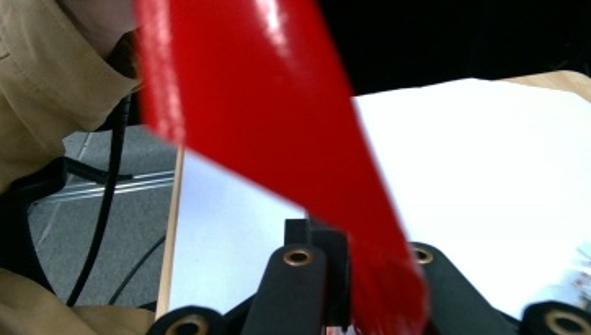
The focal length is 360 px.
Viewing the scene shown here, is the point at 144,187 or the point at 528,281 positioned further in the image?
the point at 144,187

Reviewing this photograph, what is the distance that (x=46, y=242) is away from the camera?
1.203m

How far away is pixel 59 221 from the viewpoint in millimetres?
1266

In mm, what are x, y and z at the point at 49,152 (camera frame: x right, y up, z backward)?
(-225, 14, -330)

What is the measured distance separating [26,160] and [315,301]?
0.367 meters

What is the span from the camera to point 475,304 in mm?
59

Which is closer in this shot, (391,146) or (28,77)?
(28,77)

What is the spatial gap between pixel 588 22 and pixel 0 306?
1.605 m

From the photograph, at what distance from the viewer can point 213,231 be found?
1.082ft

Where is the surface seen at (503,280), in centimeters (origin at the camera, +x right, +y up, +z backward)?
(16.4, -8.9, -27.1)

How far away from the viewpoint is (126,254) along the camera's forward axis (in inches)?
45.24

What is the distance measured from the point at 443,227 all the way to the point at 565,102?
0.924 feet

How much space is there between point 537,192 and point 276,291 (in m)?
0.362

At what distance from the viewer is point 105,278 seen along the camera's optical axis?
1091 millimetres

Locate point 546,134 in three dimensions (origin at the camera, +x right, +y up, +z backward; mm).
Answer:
(287, 38, -396)

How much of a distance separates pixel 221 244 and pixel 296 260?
0.257 meters

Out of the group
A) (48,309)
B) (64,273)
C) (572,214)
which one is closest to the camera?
(572,214)

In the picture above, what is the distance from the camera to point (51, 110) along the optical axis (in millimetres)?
288

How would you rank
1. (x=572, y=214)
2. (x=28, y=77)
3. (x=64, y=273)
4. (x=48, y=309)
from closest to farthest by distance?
(x=28, y=77), (x=572, y=214), (x=48, y=309), (x=64, y=273)

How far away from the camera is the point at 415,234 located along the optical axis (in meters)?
0.310

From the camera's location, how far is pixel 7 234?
0.403m

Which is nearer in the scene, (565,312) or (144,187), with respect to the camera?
(565,312)

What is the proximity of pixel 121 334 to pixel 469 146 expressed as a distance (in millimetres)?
412
